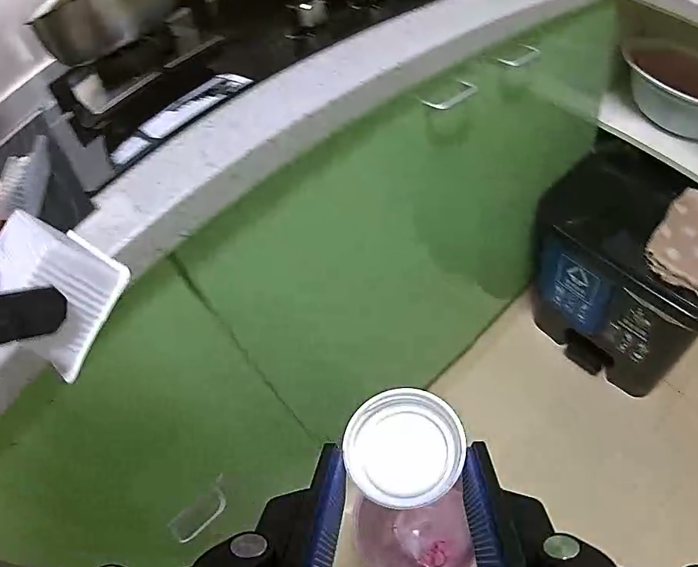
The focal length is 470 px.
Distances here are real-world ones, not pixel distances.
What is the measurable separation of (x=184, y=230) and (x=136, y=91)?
0.26 m

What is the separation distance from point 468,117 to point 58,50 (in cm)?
52.0

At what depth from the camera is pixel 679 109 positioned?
730 mm

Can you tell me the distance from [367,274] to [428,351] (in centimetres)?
34.3

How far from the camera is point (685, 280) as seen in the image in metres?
0.64

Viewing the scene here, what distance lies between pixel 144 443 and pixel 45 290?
39.4cm

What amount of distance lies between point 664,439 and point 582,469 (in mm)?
217

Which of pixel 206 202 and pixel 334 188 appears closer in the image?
pixel 206 202

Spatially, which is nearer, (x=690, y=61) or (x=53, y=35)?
(x=53, y=35)

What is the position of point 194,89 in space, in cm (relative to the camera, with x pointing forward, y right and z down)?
(45.7, -16.7, -20.8)

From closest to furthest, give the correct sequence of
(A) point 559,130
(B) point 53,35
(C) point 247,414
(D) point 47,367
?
(D) point 47,367, (B) point 53,35, (C) point 247,414, (A) point 559,130

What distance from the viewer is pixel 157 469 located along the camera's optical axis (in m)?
0.51

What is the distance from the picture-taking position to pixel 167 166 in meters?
0.39

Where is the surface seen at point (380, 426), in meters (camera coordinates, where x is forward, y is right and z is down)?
(0.123, 0.008, 0.038)

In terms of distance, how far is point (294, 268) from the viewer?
1.667ft

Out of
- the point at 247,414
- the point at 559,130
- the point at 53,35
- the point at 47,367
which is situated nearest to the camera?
the point at 47,367

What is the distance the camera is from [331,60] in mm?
446

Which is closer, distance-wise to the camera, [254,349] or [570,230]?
[254,349]

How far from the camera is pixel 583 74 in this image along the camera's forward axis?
699mm

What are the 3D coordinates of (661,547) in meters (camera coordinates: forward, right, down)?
(0.699, 0.633, 0.527)

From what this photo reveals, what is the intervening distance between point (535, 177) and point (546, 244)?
0.493 ft

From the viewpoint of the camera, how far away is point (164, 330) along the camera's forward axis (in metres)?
0.42

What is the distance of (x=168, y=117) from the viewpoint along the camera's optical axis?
430 mm
